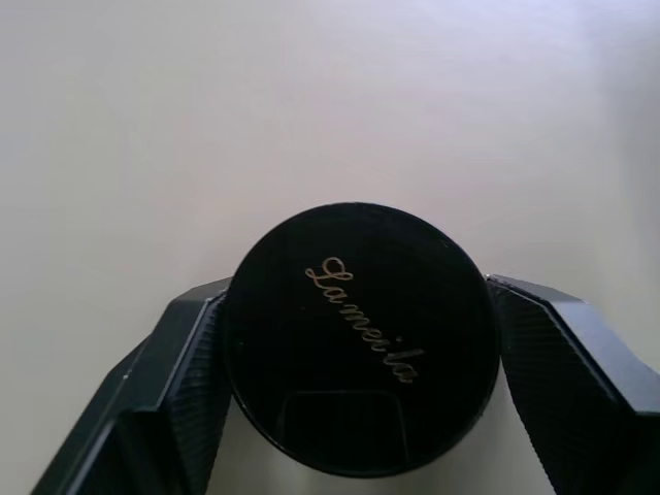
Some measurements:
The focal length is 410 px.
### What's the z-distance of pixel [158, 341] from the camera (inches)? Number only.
2.5

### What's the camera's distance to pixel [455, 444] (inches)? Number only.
2.9

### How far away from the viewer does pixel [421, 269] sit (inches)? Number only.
3.1

